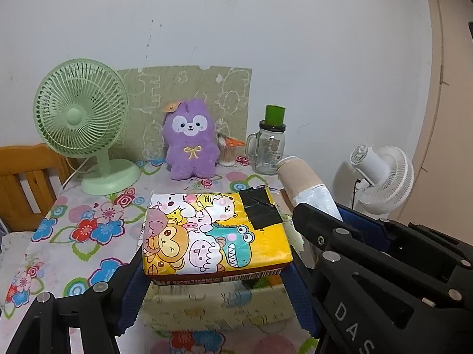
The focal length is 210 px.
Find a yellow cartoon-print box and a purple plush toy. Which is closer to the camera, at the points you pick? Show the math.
Yellow cartoon-print box: at (203, 238), depth ≈ 10.2 cm
Purple plush toy: at (188, 130), depth ≈ 51.5 cm
Depths: 10.2 < 51.5
Closer: yellow cartoon-print box
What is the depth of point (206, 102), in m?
0.58
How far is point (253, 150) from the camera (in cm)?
57.4
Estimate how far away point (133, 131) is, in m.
0.58
